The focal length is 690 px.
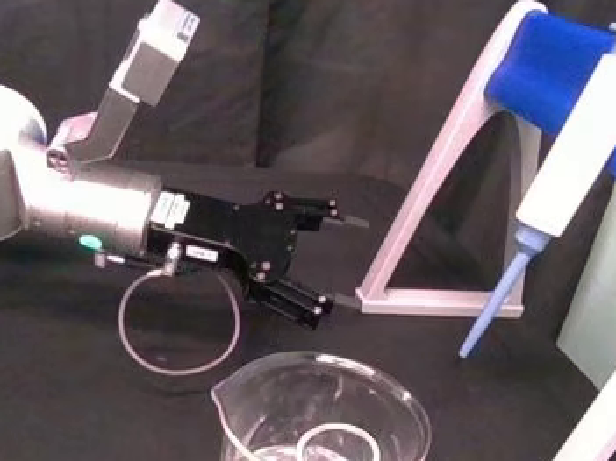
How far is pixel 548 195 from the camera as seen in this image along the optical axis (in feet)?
1.365

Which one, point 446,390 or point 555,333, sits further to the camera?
point 555,333

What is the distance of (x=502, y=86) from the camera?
21.05 inches

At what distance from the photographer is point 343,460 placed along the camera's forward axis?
13.8 cm

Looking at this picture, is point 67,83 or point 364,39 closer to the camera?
point 67,83

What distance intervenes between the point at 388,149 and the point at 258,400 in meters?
0.686

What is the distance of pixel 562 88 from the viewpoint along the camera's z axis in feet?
1.547

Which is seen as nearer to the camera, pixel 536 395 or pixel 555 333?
pixel 536 395

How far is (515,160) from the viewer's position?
1.987 feet

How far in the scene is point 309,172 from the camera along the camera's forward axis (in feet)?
3.082

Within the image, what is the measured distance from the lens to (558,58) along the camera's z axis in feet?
1.595

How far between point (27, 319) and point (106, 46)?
410 millimetres

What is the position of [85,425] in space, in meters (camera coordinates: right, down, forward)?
(-0.145, 0.127, 0.434)

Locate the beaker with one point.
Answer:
(318, 447)

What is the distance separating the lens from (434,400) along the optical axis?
1.721 feet

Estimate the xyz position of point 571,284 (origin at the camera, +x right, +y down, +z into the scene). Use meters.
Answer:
(0.373, 0.079, 0.989)

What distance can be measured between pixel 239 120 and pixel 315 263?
0.276 m

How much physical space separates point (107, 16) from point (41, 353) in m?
0.461
